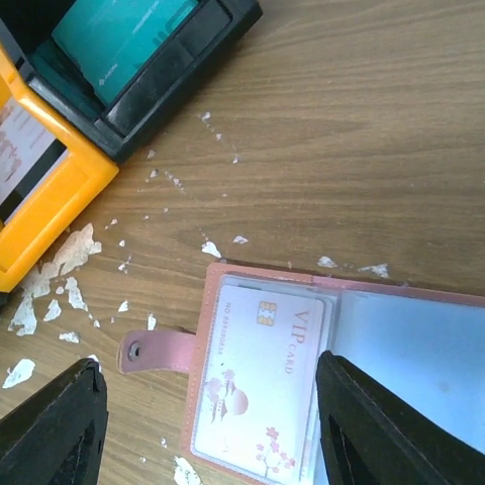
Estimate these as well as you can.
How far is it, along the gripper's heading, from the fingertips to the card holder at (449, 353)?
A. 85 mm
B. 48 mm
B. 48 mm
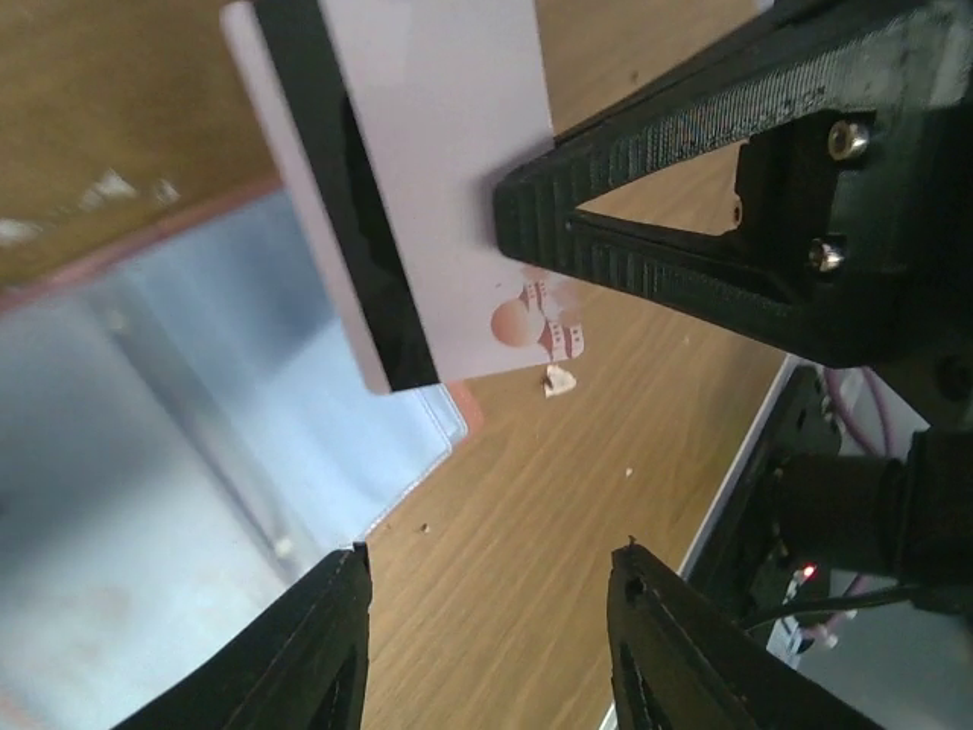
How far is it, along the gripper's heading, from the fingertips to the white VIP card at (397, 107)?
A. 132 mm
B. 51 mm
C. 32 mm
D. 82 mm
B. 51 mm
